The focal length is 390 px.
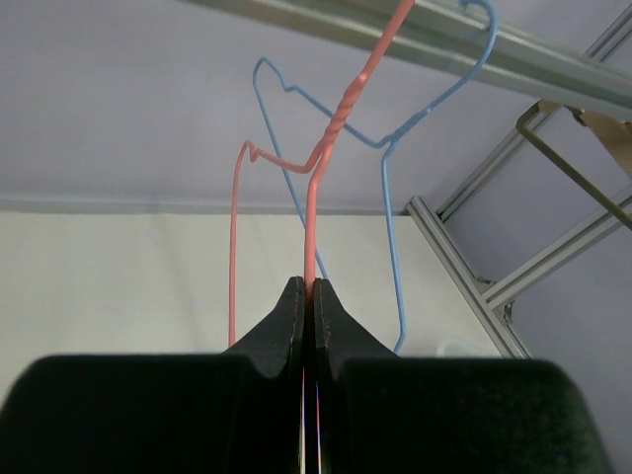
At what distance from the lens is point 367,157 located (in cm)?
79.0

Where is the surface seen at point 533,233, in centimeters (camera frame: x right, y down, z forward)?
(48.6, -1.6, 85.8)

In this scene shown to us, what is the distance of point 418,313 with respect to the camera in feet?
2.564

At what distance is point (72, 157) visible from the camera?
1.855 feet

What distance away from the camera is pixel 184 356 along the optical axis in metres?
0.034

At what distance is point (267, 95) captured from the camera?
1.938 ft

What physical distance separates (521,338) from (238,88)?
0.755 metres

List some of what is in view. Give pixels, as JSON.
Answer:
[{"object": "pink hanger", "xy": [312, 227]}]

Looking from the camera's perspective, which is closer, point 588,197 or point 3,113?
point 3,113

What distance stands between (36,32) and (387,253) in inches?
27.19

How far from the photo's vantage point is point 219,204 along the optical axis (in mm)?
750

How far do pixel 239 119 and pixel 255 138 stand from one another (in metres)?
0.050

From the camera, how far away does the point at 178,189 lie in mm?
688

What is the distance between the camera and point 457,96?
73.1cm

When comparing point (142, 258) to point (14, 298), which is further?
point (142, 258)

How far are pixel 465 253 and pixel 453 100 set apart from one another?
435 millimetres

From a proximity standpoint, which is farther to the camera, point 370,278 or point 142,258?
point 370,278

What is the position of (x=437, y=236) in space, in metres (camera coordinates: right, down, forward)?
(0.292, -0.010, 0.933)
